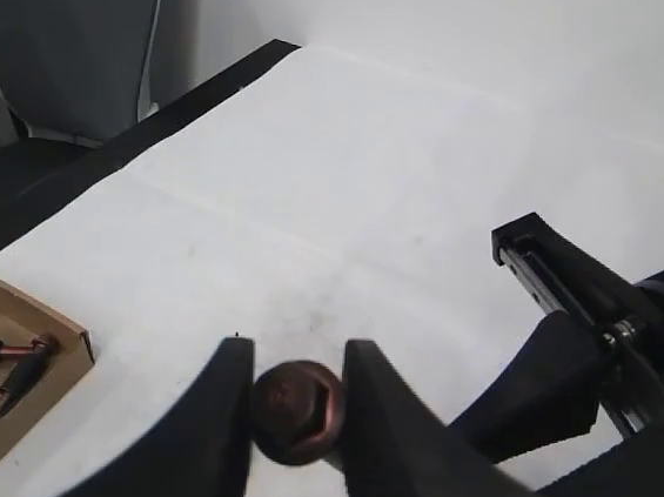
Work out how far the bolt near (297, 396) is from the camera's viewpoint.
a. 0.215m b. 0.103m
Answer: b
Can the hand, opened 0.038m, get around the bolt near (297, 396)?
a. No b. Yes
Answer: b
